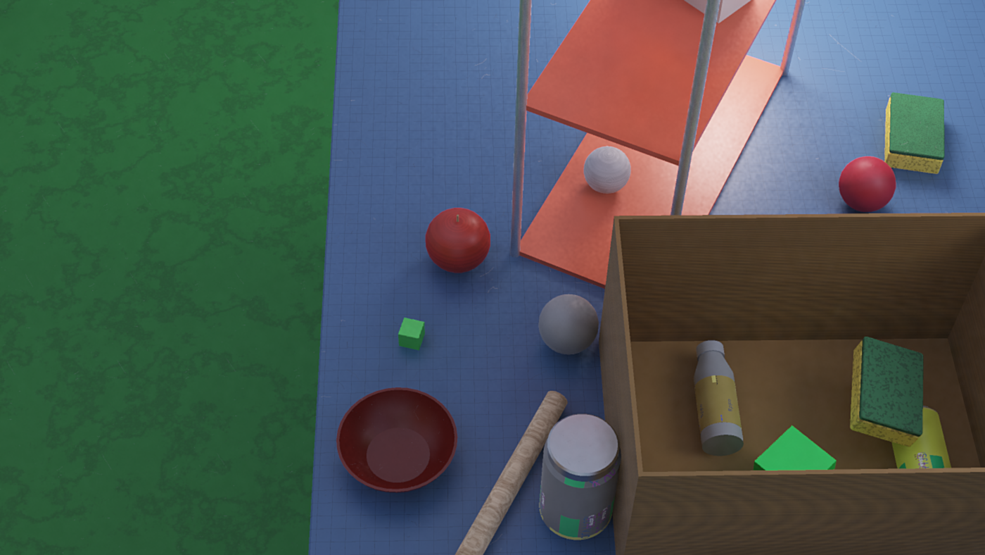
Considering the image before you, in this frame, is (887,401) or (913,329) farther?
(913,329)

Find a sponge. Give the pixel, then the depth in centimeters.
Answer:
(887,391), 152.1 centimeters

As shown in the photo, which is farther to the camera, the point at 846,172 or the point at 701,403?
the point at 846,172

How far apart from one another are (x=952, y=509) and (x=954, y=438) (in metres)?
0.234

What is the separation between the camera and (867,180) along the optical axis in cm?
173.5

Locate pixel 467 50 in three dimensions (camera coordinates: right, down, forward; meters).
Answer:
(-0.033, -0.299, 1.944)

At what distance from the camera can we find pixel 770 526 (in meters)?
1.389

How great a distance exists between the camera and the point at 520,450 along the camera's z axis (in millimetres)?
1548

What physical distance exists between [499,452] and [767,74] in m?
0.664

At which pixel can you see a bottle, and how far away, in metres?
(717, 401), 1.562 metres

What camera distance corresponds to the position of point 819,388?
1.626 meters

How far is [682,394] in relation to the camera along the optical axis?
5.312ft

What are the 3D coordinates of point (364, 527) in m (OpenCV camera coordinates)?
(-0.132, 0.257, 1.518)

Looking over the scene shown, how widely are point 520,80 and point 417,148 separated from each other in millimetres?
358

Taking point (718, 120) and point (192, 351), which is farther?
point (192, 351)

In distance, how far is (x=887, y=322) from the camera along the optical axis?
5.385 ft

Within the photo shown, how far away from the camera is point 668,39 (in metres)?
1.599

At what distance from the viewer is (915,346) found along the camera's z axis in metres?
1.662

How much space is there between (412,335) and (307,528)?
2.222ft
